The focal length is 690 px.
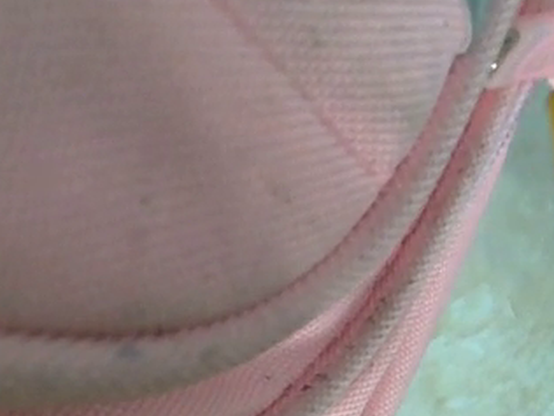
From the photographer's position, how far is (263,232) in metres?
0.078

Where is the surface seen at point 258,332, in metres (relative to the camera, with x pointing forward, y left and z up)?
(0.076, 0.002, -0.014)

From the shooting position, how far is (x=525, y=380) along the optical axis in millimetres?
437

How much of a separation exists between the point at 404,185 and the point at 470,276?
28.0cm

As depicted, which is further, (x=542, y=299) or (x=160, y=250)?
(x=542, y=299)

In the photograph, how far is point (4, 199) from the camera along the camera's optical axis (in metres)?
0.060

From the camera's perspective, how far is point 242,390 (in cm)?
7.7

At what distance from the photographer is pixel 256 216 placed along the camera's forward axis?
7.7 cm

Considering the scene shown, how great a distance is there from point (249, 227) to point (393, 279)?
0.025m

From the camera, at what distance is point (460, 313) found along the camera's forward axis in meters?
0.361

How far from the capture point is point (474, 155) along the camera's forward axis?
10.2 cm

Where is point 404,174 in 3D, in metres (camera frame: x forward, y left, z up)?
(0.092, -0.016, 0.004)

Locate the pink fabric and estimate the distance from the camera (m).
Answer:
(23, 118), 0.061 m

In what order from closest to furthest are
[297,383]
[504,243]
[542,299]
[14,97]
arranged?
1. [14,97]
2. [297,383]
3. [504,243]
4. [542,299]

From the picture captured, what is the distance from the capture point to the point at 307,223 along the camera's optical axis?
0.269 ft

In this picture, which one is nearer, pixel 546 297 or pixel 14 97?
pixel 14 97
